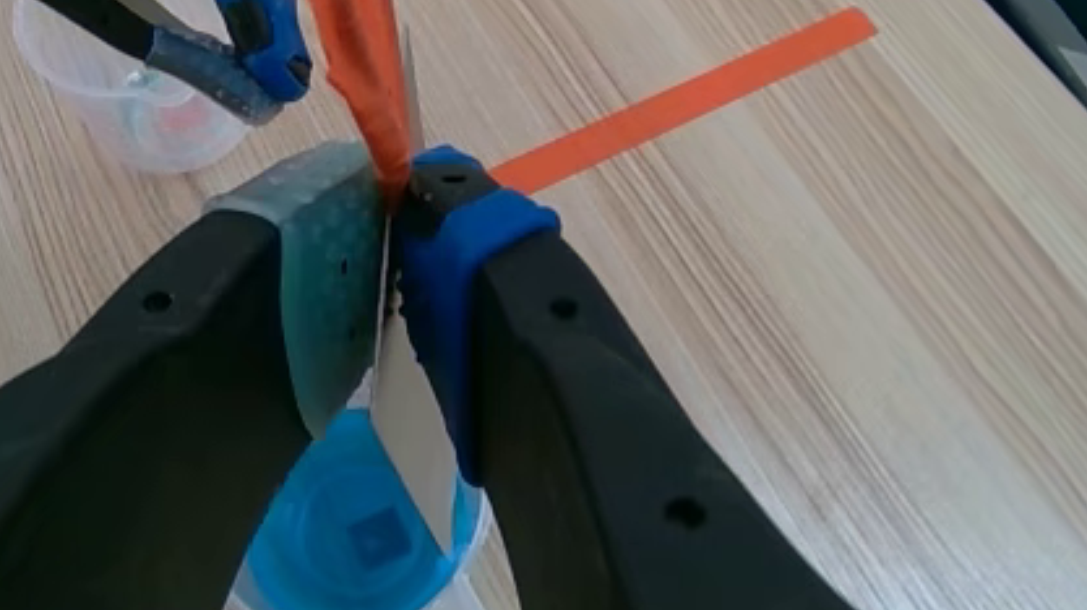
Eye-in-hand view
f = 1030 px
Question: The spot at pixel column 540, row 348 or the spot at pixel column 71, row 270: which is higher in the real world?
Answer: The spot at pixel column 540, row 348.

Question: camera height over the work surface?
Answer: 0.417 m.

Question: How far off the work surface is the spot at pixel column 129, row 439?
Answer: 0.338 m.

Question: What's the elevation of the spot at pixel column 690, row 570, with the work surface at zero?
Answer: 0.352 m.

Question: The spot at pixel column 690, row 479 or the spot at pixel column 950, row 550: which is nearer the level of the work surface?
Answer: The spot at pixel column 950, row 550.

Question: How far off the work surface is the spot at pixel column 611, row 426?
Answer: 0.343 m.

